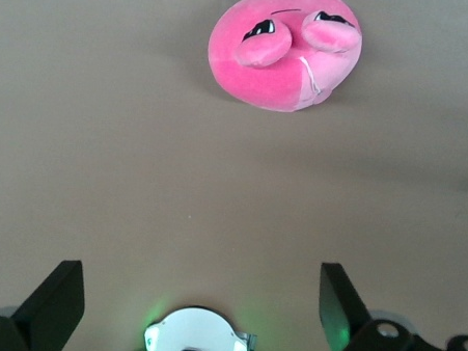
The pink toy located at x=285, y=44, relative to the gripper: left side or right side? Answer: Right.
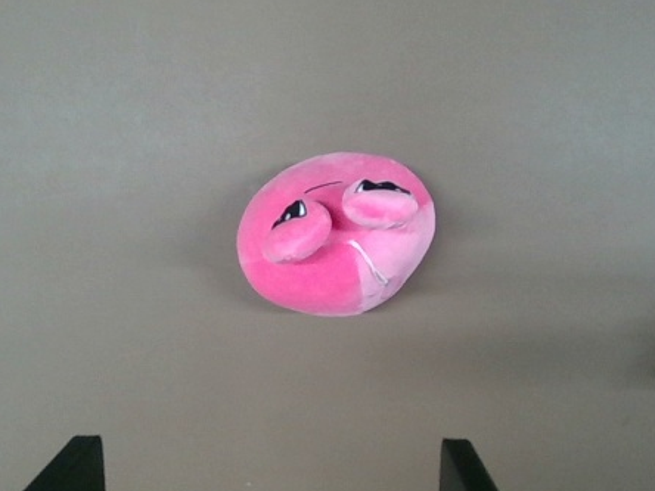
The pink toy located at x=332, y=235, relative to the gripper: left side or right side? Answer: Right.
